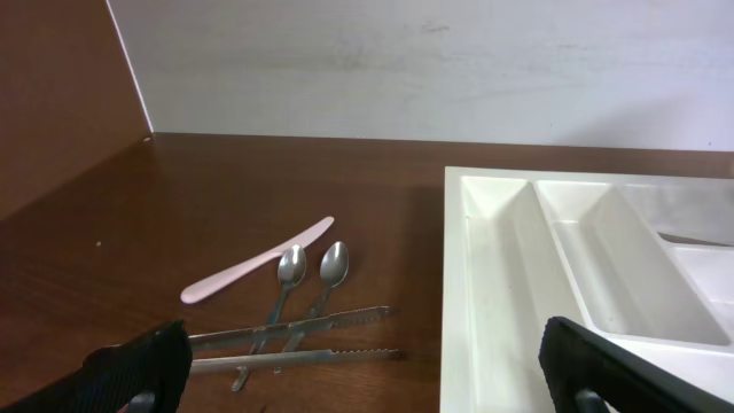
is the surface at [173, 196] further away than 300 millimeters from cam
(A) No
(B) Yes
B
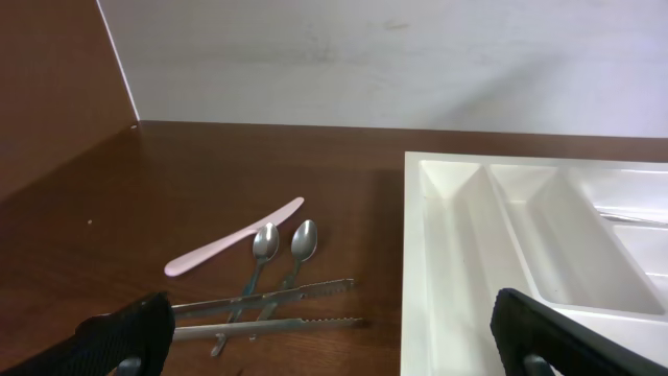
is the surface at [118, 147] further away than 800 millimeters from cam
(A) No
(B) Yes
A
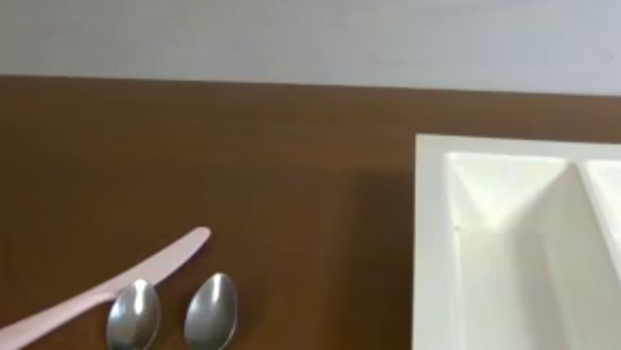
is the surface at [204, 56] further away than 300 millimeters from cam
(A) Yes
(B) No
A
